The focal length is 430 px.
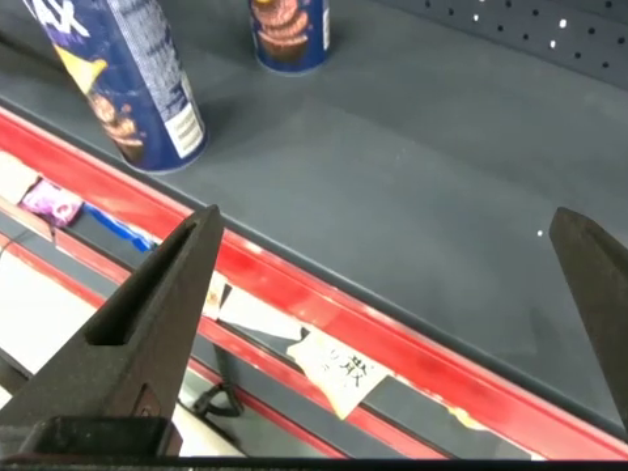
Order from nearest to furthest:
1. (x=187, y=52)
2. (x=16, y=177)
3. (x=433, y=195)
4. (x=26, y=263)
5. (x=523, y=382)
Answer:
(x=523, y=382) → (x=433, y=195) → (x=187, y=52) → (x=16, y=177) → (x=26, y=263)

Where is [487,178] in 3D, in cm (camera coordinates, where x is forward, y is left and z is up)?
(32.0, -13.3, 4.4)

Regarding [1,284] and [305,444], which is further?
[1,284]

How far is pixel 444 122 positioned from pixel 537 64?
4.88 inches

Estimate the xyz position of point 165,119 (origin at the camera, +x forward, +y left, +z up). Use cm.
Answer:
(29.0, 9.6, 7.5)

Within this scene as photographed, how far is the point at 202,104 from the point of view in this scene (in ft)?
1.213

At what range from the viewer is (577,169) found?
32.3 centimetres

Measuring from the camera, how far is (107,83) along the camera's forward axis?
25.3 centimetres

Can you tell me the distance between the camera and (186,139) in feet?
1.034

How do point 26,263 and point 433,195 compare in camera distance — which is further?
point 26,263

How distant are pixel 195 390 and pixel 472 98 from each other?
0.985 m

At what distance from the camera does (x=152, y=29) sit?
24.2 cm

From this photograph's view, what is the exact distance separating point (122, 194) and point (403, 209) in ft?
0.694

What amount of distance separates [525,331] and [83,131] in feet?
1.179

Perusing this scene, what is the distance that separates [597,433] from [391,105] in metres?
0.277

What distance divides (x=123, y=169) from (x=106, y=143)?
32mm

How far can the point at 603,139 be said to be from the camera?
0.338 metres

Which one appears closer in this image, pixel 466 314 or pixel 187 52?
pixel 466 314

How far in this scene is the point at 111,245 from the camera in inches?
30.89

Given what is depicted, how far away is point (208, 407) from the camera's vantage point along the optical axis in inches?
41.22

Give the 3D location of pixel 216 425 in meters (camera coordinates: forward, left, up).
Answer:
(1.035, 0.228, -0.449)

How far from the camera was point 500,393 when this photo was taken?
248 mm

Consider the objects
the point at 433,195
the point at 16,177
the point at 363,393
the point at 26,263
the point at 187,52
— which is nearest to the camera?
the point at 433,195
